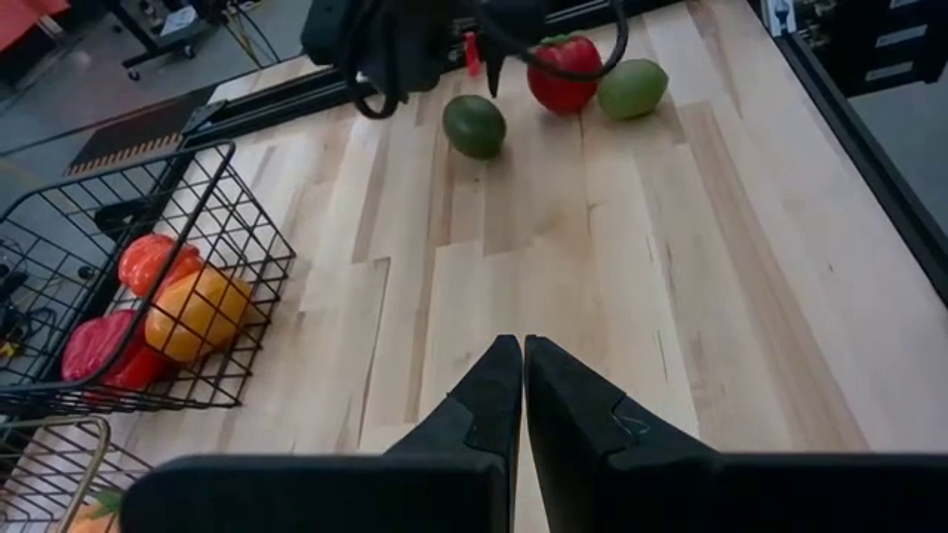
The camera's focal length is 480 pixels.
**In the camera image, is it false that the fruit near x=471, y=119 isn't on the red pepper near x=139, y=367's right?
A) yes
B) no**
A)

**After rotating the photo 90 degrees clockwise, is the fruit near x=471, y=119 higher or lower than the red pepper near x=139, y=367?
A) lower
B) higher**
A)

